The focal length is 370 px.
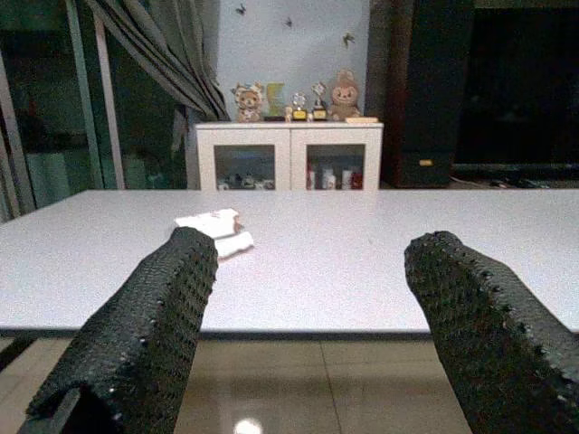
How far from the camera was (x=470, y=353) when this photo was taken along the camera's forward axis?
0.245 feet

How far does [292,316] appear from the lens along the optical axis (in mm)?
448

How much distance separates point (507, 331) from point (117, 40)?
191.5cm

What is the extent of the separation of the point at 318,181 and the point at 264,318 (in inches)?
42.33

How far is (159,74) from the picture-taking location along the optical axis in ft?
5.102

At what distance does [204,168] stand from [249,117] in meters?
0.335

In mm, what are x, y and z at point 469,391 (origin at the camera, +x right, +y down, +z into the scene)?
(37, 37, 75)

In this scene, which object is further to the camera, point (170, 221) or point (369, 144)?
point (369, 144)

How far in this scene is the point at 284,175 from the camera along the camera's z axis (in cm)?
142.9

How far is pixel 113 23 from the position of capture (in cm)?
149.0

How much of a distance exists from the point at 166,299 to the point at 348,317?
39.9 centimetres

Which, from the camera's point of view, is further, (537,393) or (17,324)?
(17,324)

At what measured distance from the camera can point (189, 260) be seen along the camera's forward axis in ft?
0.277

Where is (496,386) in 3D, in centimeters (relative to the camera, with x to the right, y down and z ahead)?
(3.8, 3.2, 6.7)

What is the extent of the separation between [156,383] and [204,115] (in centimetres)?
167.8

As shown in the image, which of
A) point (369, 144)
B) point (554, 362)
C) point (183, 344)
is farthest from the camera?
point (369, 144)

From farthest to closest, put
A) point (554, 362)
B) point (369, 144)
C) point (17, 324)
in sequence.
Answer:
point (369, 144)
point (17, 324)
point (554, 362)

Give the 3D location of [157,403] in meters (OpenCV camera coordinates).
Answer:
(-0.023, 0.034, 0.065)

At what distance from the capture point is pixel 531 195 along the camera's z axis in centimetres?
95.4

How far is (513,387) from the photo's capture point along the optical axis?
0.063 meters

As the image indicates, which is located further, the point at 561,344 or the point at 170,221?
the point at 170,221

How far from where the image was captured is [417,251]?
10.4 cm
